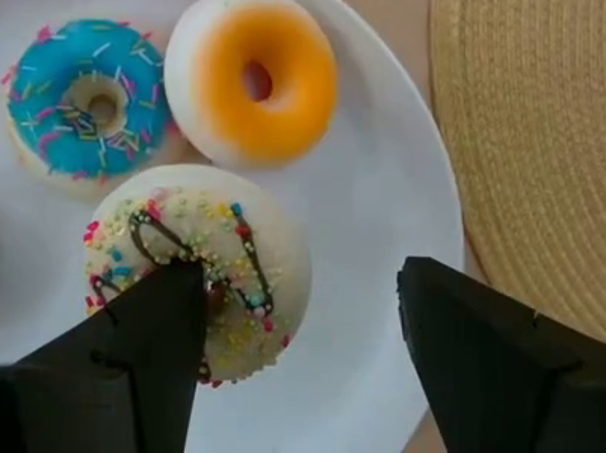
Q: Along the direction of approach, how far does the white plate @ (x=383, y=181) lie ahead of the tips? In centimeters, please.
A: 5.1 centimetres more.
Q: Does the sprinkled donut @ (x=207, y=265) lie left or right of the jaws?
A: Confirmed: left.
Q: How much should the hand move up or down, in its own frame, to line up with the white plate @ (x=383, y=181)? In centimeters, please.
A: Target offset 0.3 centimetres up.
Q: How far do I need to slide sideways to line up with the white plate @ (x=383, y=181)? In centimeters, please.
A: 2.8 centimetres right, more or less.
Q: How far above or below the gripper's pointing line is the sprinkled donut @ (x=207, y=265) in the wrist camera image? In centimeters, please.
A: Looks like 0.9 centimetres up.
